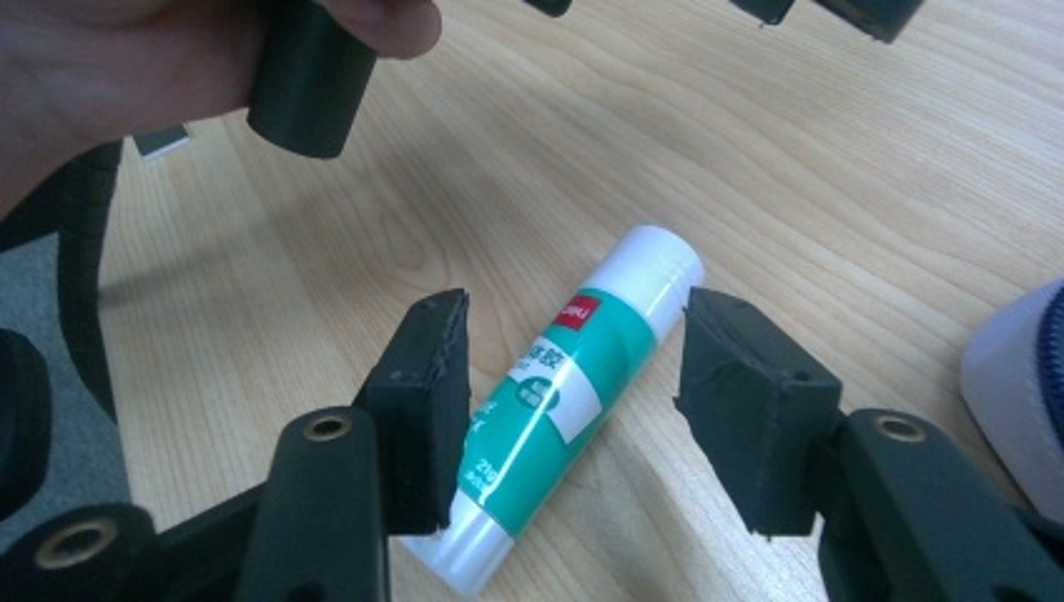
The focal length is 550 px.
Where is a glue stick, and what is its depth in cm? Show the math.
Location: (565, 390)
Edge pixels: (429, 569), (673, 234)
Span in the image = √((673 − 429)² + (569 − 234)²) = 414 px
Real span ≈ 9.7 cm
Distance from the camera = focal length × real span ÷ span in the image = 550 × 9.7 ÷ 414 = 12.9 cm
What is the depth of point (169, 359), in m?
0.17
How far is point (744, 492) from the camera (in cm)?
7.8
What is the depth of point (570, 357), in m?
0.12
